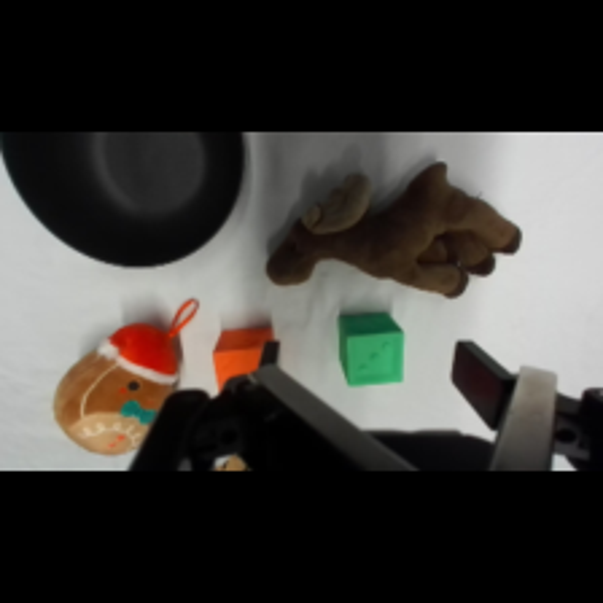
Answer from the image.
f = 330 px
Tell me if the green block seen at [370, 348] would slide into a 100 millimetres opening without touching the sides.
Yes.
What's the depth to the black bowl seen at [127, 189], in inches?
Roughly 11.8 inches from the viewpoint.
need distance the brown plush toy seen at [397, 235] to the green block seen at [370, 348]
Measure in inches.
4.3 inches or so.
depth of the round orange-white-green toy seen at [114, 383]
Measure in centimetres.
Somewhere near 28.8 centimetres.
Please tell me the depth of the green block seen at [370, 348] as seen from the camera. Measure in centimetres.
I'd estimate 31.7 centimetres.
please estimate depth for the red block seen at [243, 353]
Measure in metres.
0.309 metres from the camera.
